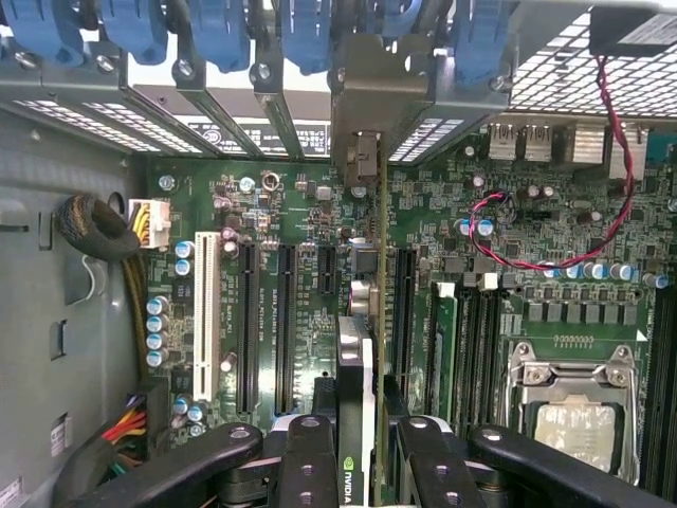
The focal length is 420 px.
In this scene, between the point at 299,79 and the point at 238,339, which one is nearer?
the point at 299,79

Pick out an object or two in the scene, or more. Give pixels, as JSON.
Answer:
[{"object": "green motherboard", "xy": [529, 255]}, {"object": "gpu", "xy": [357, 350]}]

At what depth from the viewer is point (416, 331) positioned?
224 millimetres

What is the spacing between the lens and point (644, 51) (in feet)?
0.296

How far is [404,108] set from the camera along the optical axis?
0.391 feet

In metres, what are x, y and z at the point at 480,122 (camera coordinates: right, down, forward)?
(0.044, -0.042, 0.127)

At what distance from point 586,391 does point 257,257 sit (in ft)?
0.627

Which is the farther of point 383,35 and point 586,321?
point 586,321

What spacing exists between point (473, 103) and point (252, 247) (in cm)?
13.7

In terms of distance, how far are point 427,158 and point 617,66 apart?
0.081 metres

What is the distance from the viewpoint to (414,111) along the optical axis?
121mm

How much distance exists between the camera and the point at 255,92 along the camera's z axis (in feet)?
0.363

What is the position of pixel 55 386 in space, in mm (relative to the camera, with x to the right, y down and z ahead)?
(-111, 50, 162)

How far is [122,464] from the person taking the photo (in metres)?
0.186

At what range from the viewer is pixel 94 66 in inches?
4.20

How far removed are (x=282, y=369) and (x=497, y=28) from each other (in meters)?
0.184

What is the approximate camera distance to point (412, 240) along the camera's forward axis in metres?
0.221

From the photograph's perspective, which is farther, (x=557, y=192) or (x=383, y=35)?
(x=557, y=192)
